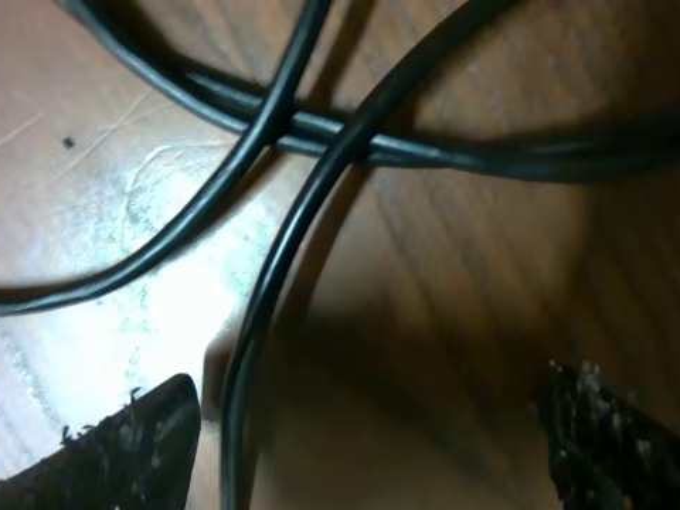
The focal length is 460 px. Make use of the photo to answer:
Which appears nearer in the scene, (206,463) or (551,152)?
(551,152)

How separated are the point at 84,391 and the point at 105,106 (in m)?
0.064

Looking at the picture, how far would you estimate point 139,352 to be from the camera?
0.341 ft

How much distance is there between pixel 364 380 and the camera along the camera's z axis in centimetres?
9.9

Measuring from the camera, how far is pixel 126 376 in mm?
106

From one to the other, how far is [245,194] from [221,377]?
41 millimetres

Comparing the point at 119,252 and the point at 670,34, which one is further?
the point at 119,252

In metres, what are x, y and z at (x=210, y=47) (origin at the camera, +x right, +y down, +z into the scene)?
(-0.025, -0.040, 0.089)

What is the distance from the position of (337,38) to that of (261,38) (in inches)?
0.57

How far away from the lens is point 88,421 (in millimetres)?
109

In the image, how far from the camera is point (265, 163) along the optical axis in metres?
0.092

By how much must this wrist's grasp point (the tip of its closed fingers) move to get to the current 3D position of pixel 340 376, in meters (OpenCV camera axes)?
(-0.004, -0.008, 0.004)

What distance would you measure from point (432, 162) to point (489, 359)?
0.140ft

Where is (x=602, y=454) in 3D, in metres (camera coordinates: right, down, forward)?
(0.041, 0.031, 0.069)

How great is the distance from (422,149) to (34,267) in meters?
0.086

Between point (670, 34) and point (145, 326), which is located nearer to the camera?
point (670, 34)

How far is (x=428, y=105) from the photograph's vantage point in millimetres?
86

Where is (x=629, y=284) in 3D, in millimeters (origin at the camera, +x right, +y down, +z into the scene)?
(58, 6, 88)

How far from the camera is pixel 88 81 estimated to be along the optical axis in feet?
0.305

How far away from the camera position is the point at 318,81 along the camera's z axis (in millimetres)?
88

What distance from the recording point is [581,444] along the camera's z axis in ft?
0.248

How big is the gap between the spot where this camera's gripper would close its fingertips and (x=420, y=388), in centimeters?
1.4

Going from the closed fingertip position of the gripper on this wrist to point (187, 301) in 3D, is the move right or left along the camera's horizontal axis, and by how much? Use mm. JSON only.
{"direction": "left", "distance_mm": 37}

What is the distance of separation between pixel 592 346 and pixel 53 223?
11.6cm
